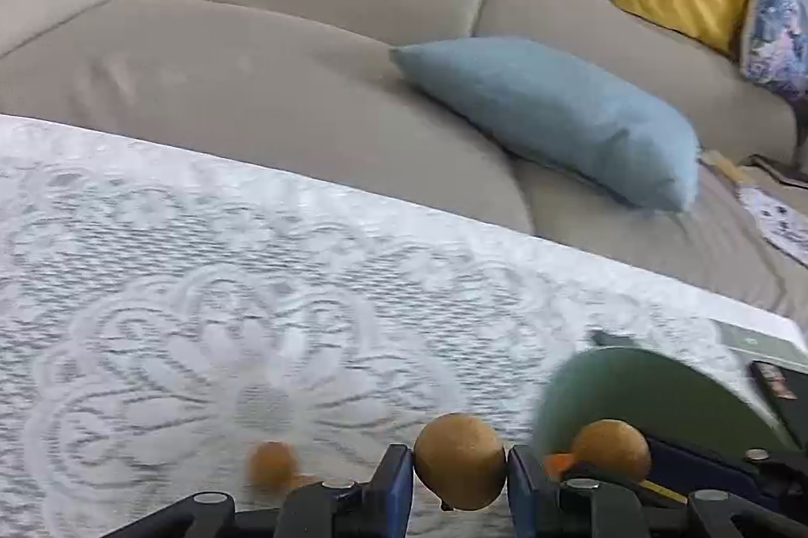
Suppose a life-size photo of the yellow pear-like fruit at (461, 464) is scaled to the real-world size of the light blue cushion at (557, 110). Does it get enlarged? Answer in JSON. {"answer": "yes"}
Which side of the light blue cushion at (557, 110) do I nudge, right or left, so it ends up farther from the middle of the image? Answer in JSON. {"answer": "left"}
